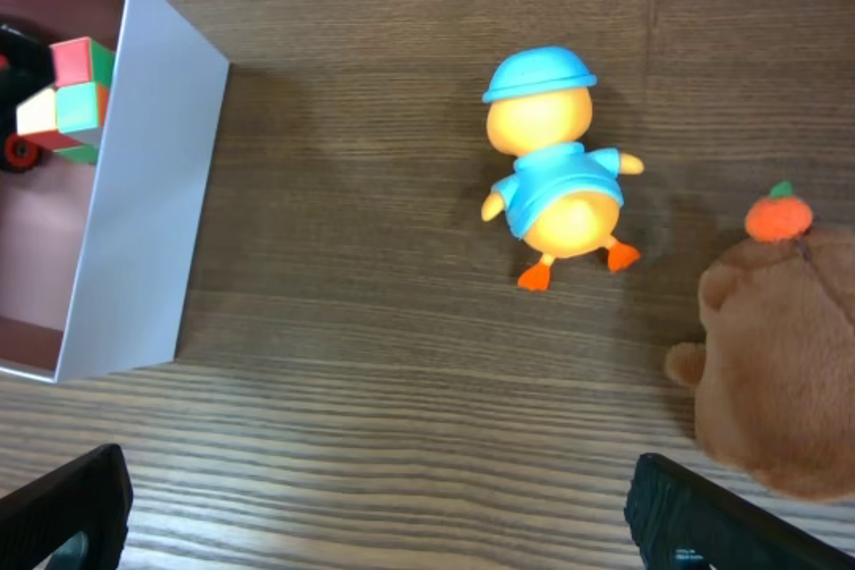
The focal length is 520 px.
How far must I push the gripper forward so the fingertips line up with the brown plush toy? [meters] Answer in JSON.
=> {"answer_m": 0.093}
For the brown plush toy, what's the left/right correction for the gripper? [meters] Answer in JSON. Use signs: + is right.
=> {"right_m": 0.155}
